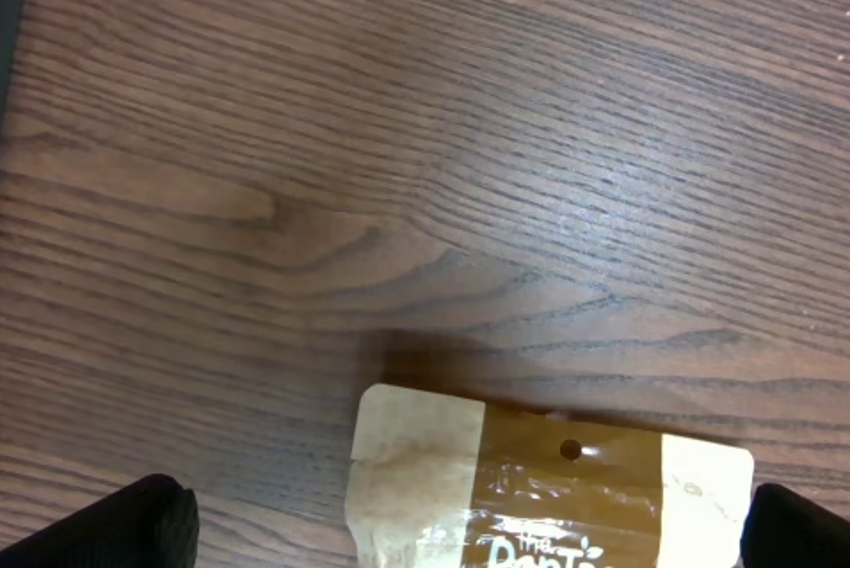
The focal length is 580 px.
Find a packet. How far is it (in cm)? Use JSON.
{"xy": [534, 519], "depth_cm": 19.5}
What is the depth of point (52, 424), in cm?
22.2
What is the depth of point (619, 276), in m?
0.221
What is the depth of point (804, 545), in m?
0.080
